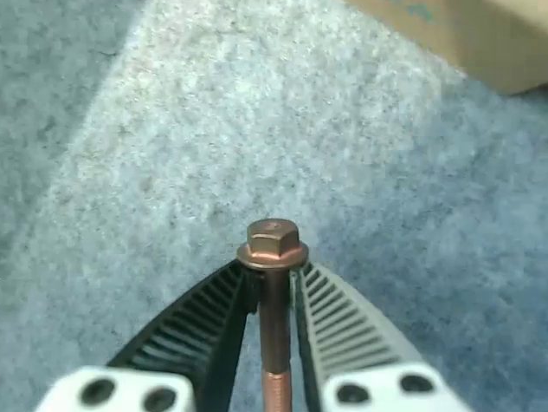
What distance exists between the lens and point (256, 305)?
11.8 centimetres

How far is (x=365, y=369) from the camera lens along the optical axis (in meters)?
0.08

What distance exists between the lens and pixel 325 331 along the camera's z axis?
0.09 meters

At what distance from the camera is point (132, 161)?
0.530 ft

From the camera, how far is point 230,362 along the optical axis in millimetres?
99

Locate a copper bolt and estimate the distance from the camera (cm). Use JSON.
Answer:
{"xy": [273, 249], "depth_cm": 11.5}

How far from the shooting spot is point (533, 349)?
5.46 inches

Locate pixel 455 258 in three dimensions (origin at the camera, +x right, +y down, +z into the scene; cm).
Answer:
(6.5, 1.9, 14.0)

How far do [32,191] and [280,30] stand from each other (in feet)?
0.42

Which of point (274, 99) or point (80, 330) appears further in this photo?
point (80, 330)

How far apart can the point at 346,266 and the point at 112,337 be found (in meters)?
0.11

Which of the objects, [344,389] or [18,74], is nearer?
[344,389]

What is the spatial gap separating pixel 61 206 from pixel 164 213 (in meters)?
0.05

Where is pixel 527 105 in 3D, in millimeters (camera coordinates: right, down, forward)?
(85, -33, 130)

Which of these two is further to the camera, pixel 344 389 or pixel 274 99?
pixel 274 99

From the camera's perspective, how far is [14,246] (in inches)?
7.02

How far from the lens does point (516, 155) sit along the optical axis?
0.13 meters

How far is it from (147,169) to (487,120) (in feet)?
0.42
